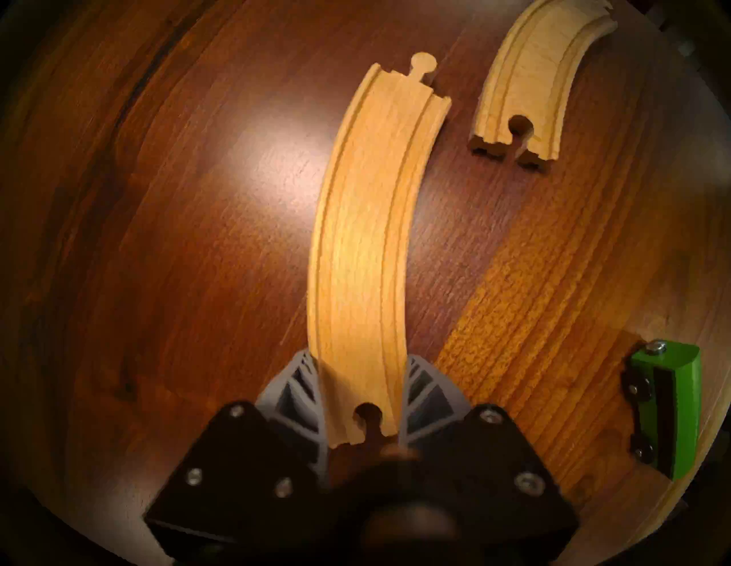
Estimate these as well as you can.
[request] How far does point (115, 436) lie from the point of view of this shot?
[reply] The camera is 12.9 cm from point (115, 436).
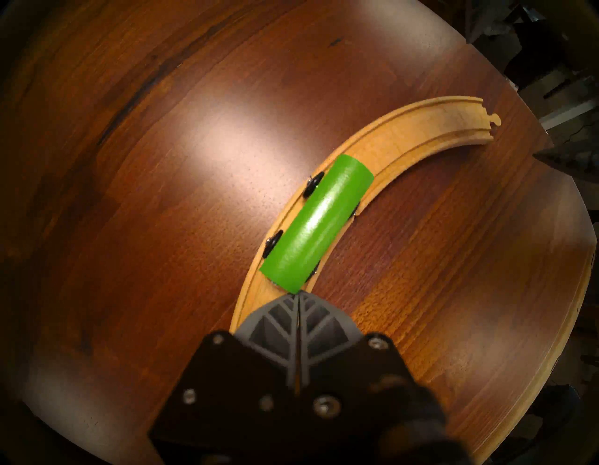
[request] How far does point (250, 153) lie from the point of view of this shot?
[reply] The camera is 15.1 cm from point (250, 153).
